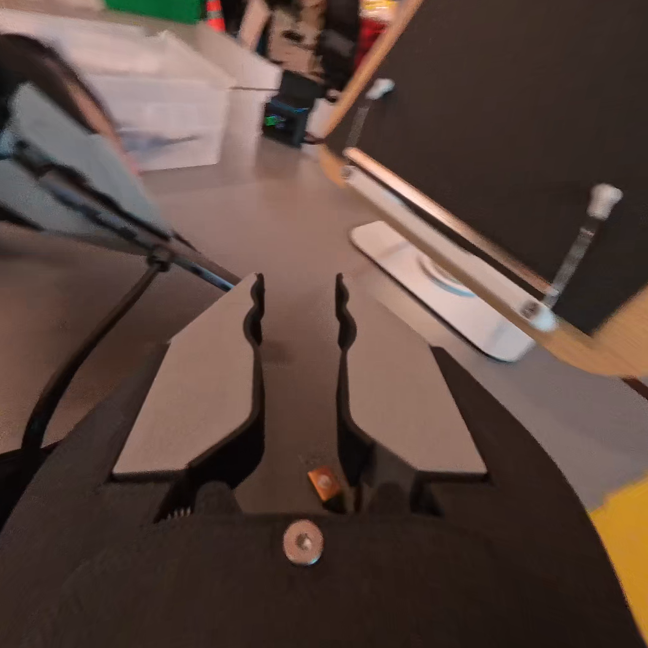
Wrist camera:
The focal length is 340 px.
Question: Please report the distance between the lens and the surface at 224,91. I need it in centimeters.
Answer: The surface at 224,91 sits about 38 cm away.

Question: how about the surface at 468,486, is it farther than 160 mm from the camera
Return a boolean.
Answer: False

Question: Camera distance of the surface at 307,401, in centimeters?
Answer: About 25 cm from the camera.

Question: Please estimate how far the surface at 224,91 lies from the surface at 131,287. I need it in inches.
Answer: Roughly 10 in.

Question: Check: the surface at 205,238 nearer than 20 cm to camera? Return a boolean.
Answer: False

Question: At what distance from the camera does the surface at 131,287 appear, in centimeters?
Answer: It's 28 cm away.

